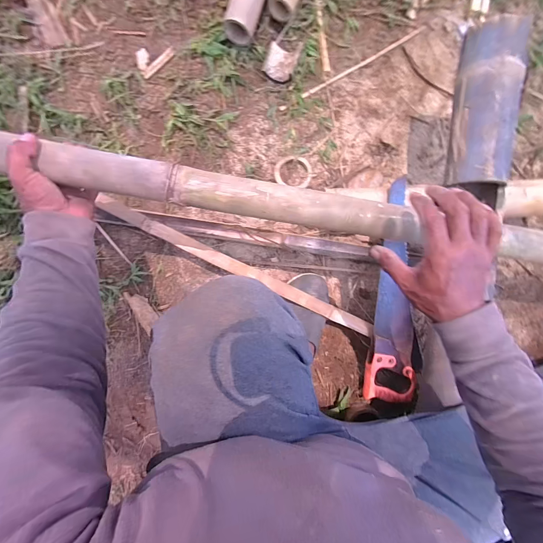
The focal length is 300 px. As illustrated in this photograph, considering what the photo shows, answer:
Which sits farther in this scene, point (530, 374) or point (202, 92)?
point (202, 92)

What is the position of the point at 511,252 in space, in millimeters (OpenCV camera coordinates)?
(364, -28, 446)

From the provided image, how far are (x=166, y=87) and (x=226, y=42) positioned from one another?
169 mm

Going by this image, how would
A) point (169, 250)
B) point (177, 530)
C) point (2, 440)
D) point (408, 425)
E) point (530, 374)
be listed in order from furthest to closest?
point (169, 250)
point (408, 425)
point (530, 374)
point (2, 440)
point (177, 530)

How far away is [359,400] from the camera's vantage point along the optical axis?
65.4 cm

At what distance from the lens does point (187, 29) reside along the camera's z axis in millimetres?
688

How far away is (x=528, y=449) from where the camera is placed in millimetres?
281

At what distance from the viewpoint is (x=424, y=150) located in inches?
27.28

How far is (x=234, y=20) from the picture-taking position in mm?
623

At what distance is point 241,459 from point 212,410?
0.145 ft

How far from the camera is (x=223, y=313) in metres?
0.245

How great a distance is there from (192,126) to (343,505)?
27.46 inches

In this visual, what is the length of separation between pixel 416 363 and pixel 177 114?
29.18 inches

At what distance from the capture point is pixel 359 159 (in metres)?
0.683

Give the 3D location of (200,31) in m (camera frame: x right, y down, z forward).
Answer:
(-0.156, -0.533, 0.686)

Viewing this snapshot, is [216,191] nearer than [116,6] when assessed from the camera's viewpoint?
Yes

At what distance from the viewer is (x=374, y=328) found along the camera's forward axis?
0.608 metres

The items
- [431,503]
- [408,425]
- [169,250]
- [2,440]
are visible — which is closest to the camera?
[2,440]

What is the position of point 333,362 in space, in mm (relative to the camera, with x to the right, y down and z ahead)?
(141, 205, 664)

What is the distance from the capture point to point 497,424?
0.976 ft

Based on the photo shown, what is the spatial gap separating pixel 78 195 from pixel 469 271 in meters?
0.526

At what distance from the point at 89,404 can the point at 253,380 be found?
0.157 m

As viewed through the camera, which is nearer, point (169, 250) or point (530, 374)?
point (530, 374)
